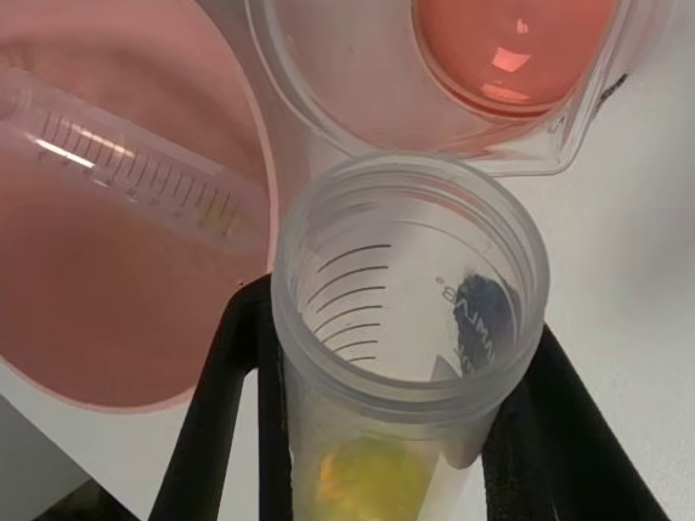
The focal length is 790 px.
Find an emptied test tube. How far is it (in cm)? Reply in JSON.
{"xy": [32, 119], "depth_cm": 28.8}
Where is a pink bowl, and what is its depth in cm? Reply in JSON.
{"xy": [91, 293], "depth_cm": 31.1}
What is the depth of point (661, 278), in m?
0.254
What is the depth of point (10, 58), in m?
0.280
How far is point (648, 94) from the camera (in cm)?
23.8
